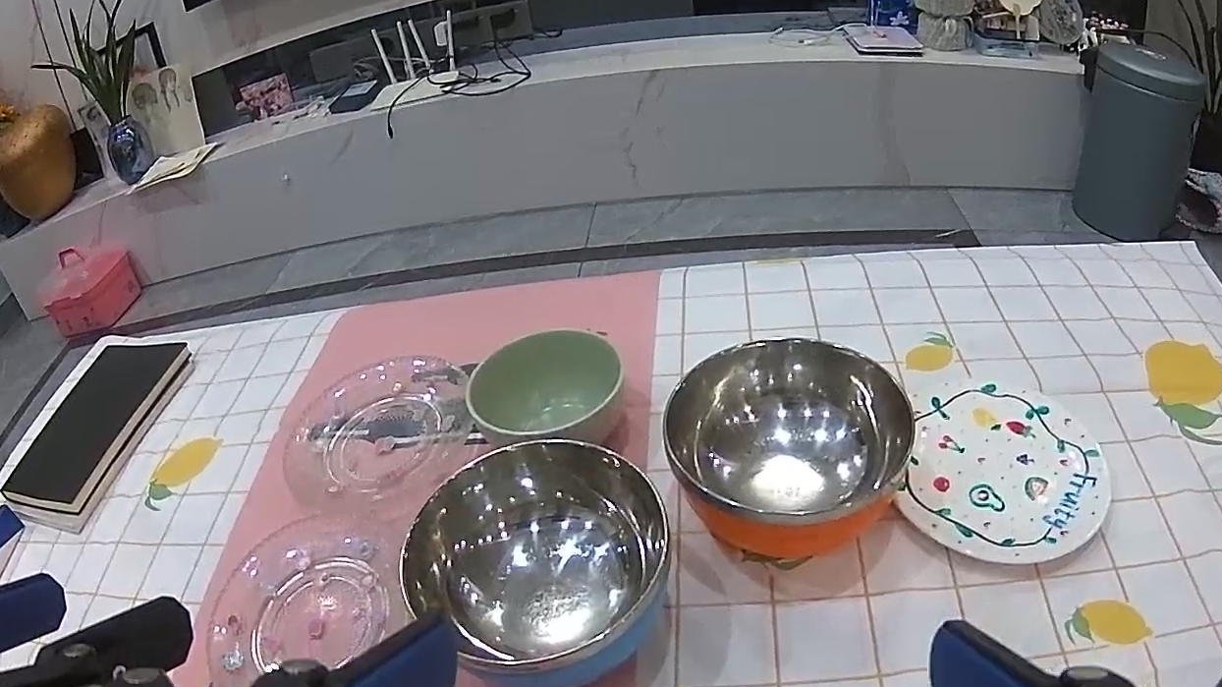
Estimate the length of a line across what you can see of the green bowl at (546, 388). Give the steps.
Physical size ≈ 10.0 cm
Edge pixels: (466, 387), (624, 385)
Size in pixels = sqrt((624 - 466)^2 + (387 - 385)^2) = 158 px
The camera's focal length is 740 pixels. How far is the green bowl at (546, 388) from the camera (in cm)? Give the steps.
Depth = focal length * physical size / size in pixels = 740 * 10.0 / 158 = 46.8 cm
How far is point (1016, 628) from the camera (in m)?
0.354
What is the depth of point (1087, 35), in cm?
135.3
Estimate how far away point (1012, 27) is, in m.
1.366
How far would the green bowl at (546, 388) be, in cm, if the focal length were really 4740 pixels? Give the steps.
Depth = focal length * physical size / size in pixels = 4740 * 10.0 / 158 = 300.0 cm
